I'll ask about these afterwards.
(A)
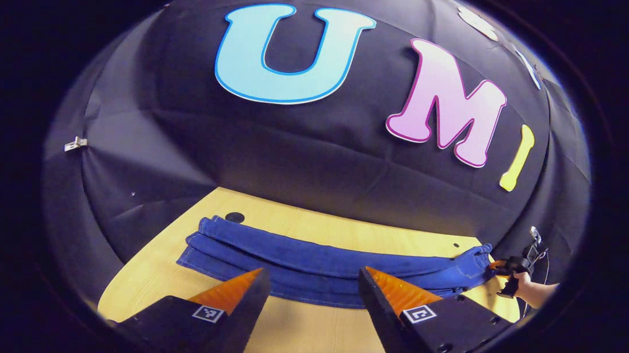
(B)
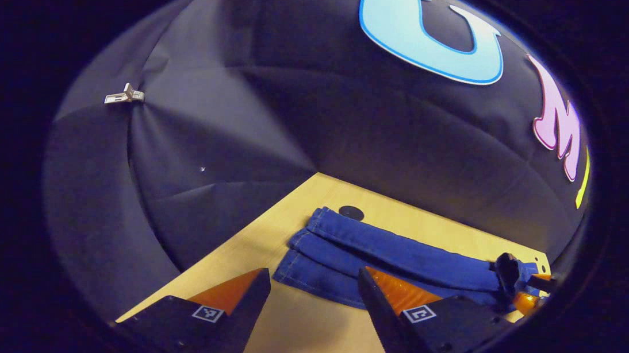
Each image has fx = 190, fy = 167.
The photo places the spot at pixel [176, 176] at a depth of 40.1 centimeters.
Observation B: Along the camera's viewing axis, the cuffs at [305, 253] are 25.2 centimeters out.
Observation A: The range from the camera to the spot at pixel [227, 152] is 47.4 centimeters.
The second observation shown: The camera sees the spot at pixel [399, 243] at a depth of 29.6 centimeters.
